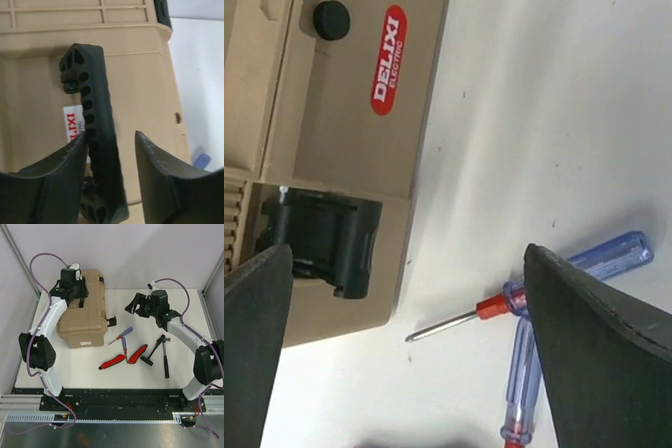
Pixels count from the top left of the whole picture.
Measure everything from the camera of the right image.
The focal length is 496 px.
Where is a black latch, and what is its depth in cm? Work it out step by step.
Location: (323, 240)
Opposite edges: (261, 233), (372, 252)
Size in the image = √((372 - 261)² + (252 - 233)²) = 113 px
True size ≈ 6.2 cm
Depth = focal length × true size / size in the image = 496 × 6.2 / 113 = 27.2 cm
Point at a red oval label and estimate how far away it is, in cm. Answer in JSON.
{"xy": [388, 61], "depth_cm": 34.4}
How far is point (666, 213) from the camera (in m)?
0.29
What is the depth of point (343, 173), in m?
0.33
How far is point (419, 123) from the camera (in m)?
0.39
